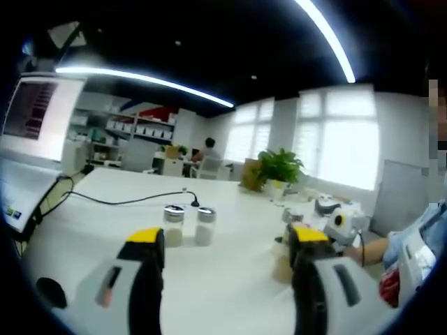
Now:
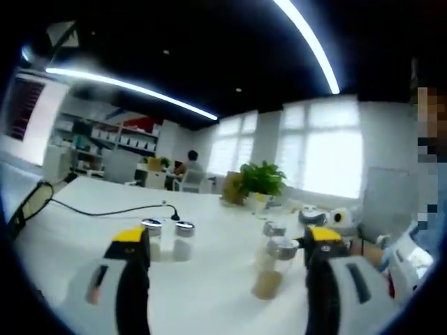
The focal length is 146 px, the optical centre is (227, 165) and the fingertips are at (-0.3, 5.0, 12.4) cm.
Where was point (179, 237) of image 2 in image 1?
[201, 223]
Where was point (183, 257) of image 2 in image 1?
[204, 242]
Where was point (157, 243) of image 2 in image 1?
[179, 229]
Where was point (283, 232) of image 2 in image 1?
[300, 219]
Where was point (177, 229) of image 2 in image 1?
[199, 215]
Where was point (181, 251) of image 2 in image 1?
[202, 236]
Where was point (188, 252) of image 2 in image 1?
[209, 238]
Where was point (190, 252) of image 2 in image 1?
[211, 238]
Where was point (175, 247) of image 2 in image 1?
[197, 232]
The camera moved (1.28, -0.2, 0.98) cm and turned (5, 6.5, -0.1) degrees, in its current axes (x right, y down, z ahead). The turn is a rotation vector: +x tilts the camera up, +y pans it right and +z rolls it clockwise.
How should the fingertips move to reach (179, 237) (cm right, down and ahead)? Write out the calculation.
Match in image 1: (201, 223)
Lens distortion: too large to triangulate
Depth by eye ≈ 28.1 cm
Right of the camera ≈ -10.7 cm
Down from the camera ≈ 15.8 cm
Offset = (right, down, depth) - fingertips = (-10.7, 15.8, 28.1) - (-0.3, 5.0, 12.4) = (-10.4, 10.8, 15.7) cm
Between the fingers? no
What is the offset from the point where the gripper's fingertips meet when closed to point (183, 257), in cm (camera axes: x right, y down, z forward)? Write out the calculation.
Match in image 1: (204, 242)
Lens distortion: too large to triangulate
Depth by eye ≈ 27.9 cm
Right of the camera ≈ -10.3 cm
Down from the camera ≈ 21.1 cm
Offset = (right, down, depth) - fingertips = (-10.3, 21.1, 27.9) - (-0.3, 5.0, 12.4) = (-10.0, 16.1, 15.5) cm
Between the fingers? no
